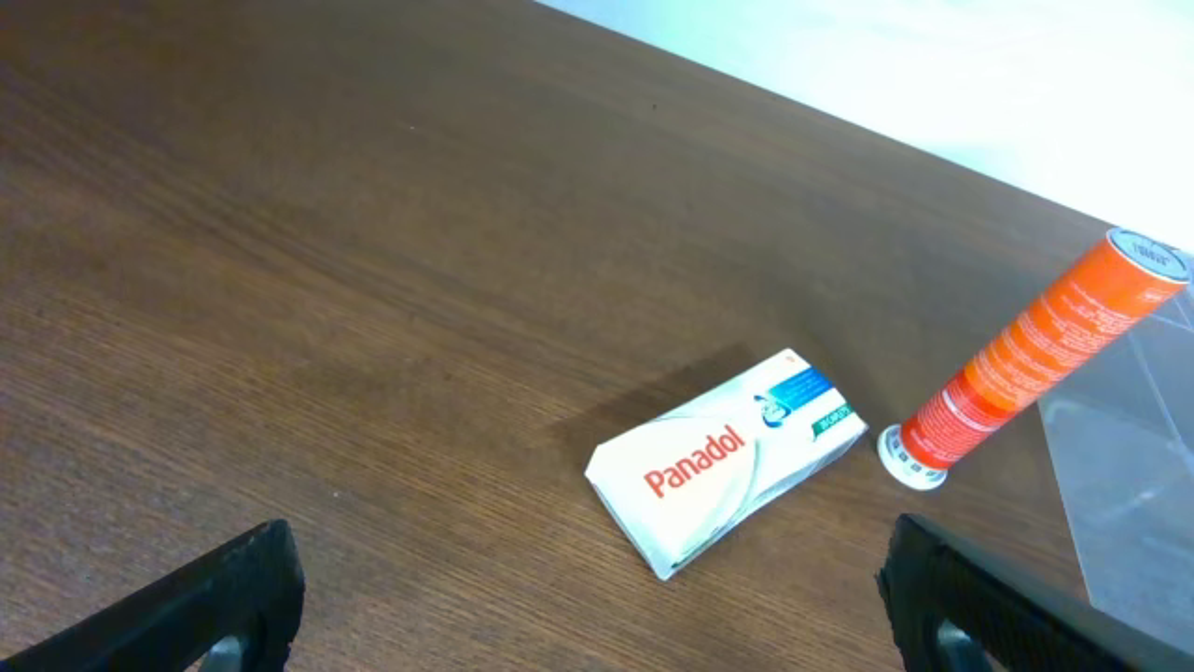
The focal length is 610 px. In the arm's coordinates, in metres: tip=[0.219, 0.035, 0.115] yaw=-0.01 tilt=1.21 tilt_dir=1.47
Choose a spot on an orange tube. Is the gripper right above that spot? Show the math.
Orange tube: pixel (1129, 273)
Spot straight below the gripper: below the picture
Offset right in the picture ≈ 0.180 m
Offset up in the picture ≈ 0.109 m
Picture right, in the arm's axes = (cos(yaw), sin(yaw)) = (cos(-0.01), sin(-0.01)) = (1.000, -0.010)
Picture up, in the arm's axes = (-sin(yaw), cos(yaw)) = (0.010, 1.000)
Move = offset right · picture right + offset up · picture up = 0.180 · (1.000, -0.010) + 0.109 · (0.010, 1.000) = (0.181, 0.107) m
New position = tip + move = (0.219, 0.035) + (0.181, 0.107) = (0.400, 0.142) m
Length of the move = √(0.181² + 0.107²) = 0.210 m
Lined up (within 0.02 m)? 0.210 ≥ 0.02, so no
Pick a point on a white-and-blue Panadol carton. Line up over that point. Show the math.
White-and-blue Panadol carton: pixel (685, 475)
Spot straight below the gripper: below the picture
Offset right in the picture ≈ 0.060 m
Offset up in the picture ≈ 0.077 m
Picture right, in the arm's axes = (cos(yaw), sin(yaw)) = (cos(-0.01), sin(-0.01)) = (1.000, -0.010)
Picture up, in the arm's axes = (-sin(yaw), cos(yaw)) = (0.010, 1.000)
Move = offset right · picture right + offset up · picture up = 0.060 · (1.000, -0.010) + 0.077 · (0.010, 1.000) = (0.061, 0.076) m
New position = tip + move = (0.219, 0.035) + (0.061, 0.076) = (0.280, 0.111) m
Length of the move = √(0.061² + 0.076²) = 0.097 m
Lined up to begin with (within 0.02 m)? 0.097 ≥ 0.02, so no
